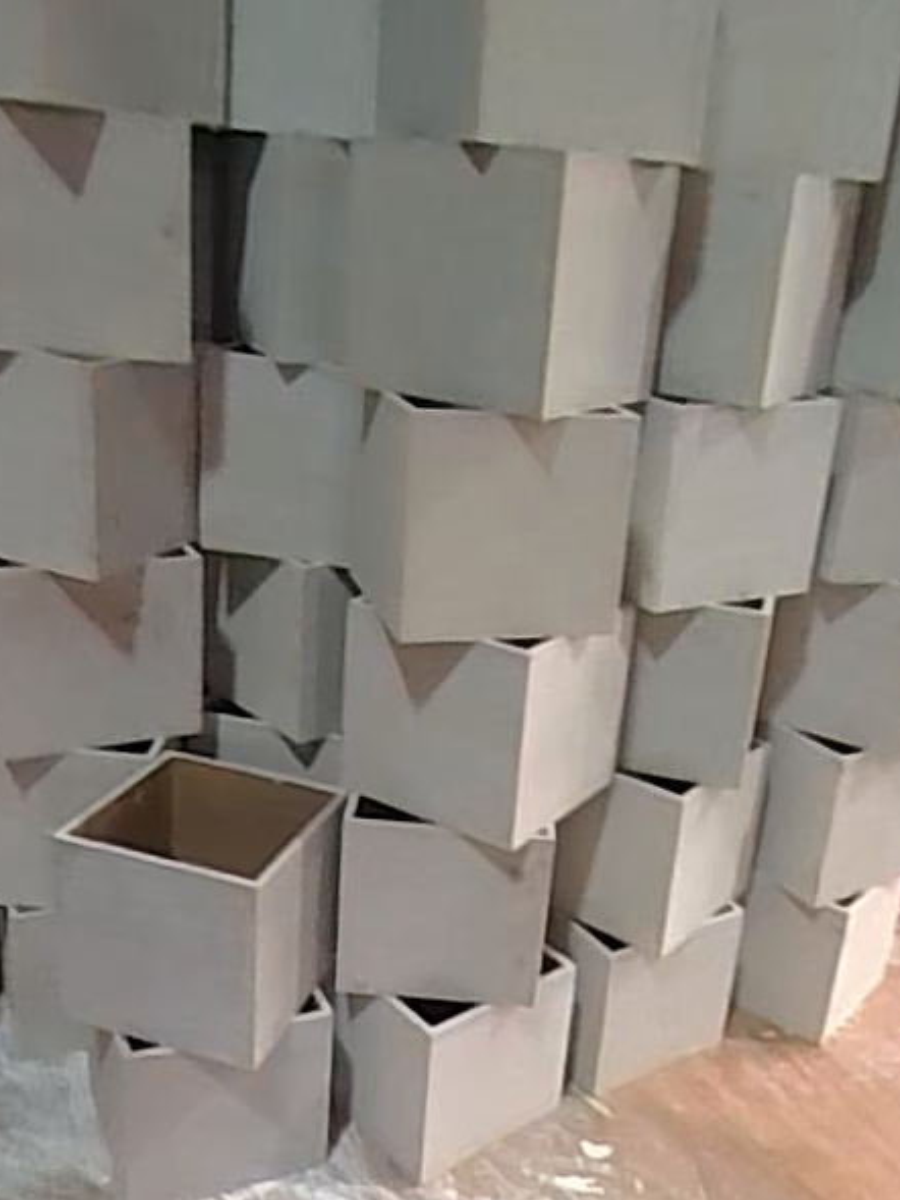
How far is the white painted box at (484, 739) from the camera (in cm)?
64.1
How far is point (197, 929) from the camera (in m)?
0.58
